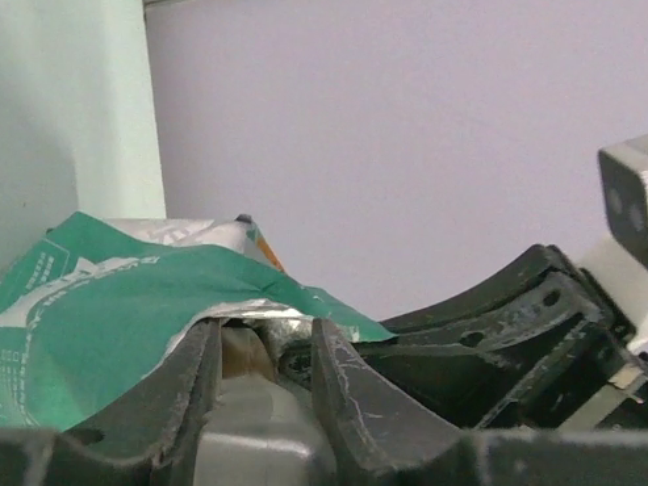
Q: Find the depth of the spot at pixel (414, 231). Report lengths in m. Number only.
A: 0.721
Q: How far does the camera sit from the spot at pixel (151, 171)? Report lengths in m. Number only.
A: 0.652
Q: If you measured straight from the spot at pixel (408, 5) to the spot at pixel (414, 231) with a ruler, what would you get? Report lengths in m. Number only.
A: 0.275
